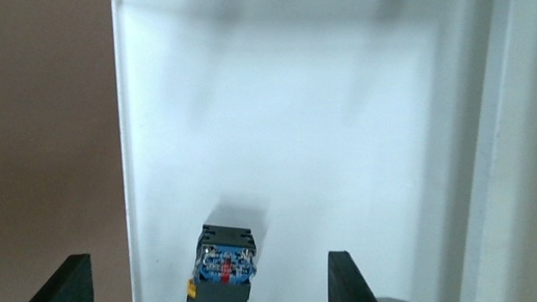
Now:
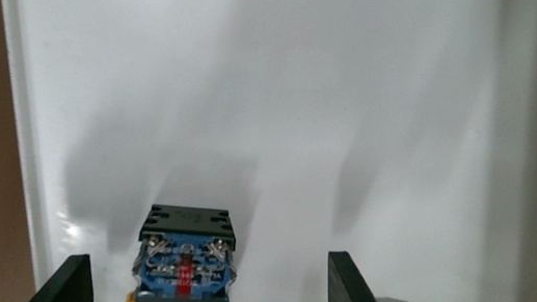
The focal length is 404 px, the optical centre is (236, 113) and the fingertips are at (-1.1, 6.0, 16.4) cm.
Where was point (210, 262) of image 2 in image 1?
[241, 263]
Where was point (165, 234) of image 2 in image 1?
[215, 245]
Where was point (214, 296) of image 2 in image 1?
[242, 283]
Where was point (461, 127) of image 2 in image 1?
[404, 179]
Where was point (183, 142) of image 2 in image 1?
[223, 187]
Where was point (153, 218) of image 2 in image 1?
[206, 235]
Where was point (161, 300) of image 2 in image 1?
[210, 285]
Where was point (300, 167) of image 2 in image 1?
[298, 203]
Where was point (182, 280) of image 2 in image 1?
[224, 273]
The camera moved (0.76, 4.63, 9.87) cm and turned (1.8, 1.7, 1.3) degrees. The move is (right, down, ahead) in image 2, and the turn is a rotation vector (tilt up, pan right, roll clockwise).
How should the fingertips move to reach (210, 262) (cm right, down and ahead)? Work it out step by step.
Same point in image 1: (241, 263)
Lens distortion: small
With the camera's turn undone = (241, 263) rotated by (-1.8, -1.7, -1.3) degrees = (233, 278)
Parallax in x = 233 − 210 = 23 px
Pixels from centre = 233 − 236 = -3 px
Depth = (focal length × move right − pixels from centre × move ahead) / parallax = (404 × 0.76 − (-3) × 9.87) / 23 = (307.04 − (-29.61)) / 23 = 336.65 / 23 = 14.6 cm
Right of the camera = (x − centre x) × depth / focal length = (210 − 236) × 14.6 / 404 = -0.9 cm
Down from the camera = (y − centre y) × depth / focal length = (262 − 113) × 14.6 / 404 = 5.4 cm
Offset = (right, down, depth) − fingertips = (-0.9, 5.4, 14.6) − (-1.1, 6.0, 16.4) = (0.2, -0.6, -1.8) cm
If I closed now, would that point be between the fingertips? yes
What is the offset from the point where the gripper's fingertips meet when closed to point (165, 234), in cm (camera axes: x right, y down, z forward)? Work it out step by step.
Same point in image 1: (215, 245)
Lens distortion: small
With the camera's turn undone = (215, 245) rotated by (-1.8, -1.7, -1.3) degrees = (206, 260)
Parallax in x = 206 − 165 = 41 px
Pixels from centre = 206 − 236 = -30 px
Depth = (focal length × move right − pixels from centre × move ahead) / parallax = (404 × 0.76 − (-30) × 9.87) / 41 = (307.04 − (-296.1)) / 41 = 603.14 / 41 = 14.7 cm
Right of the camera = (x − centre x) × depth / focal length = (165 − 236) × 14.7 / 404 = -2.6 cm
Down from the camera = (y − centre y) × depth / focal length = (234 − 113) × 14.7 / 404 = 4.4 cm
Offset = (right, down, depth) − fingertips = (-2.6, 4.4, 14.7) − (-1.1, 6.0, 16.4) = (-1.5, -1.6, -1.7) cm
If I closed now, would that point be between the fingertips? maybe
